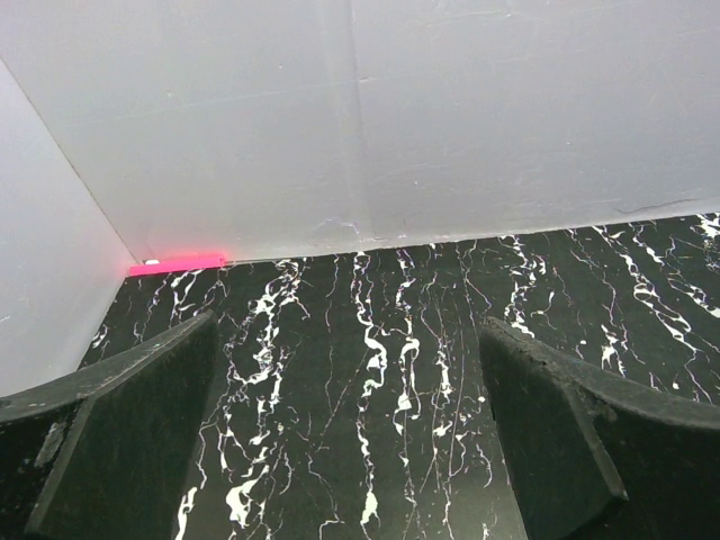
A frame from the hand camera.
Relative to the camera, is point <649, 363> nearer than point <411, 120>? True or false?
true
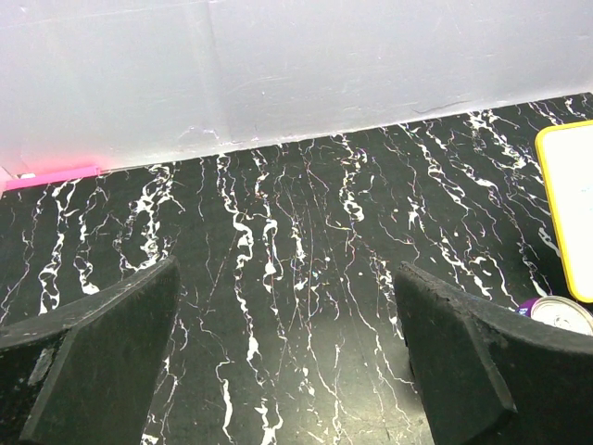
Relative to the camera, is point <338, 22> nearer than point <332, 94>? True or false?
true
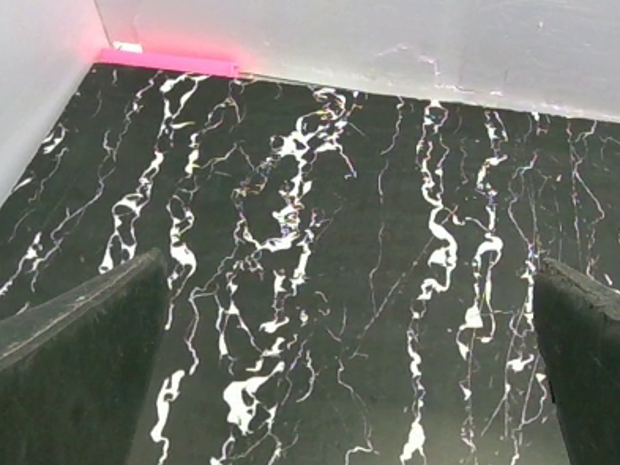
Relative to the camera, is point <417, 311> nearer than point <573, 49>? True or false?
true
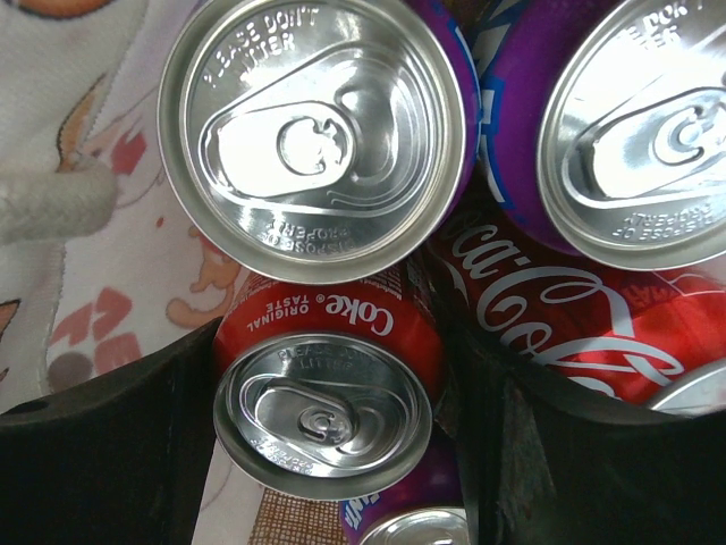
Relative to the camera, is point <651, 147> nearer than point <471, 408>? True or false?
true
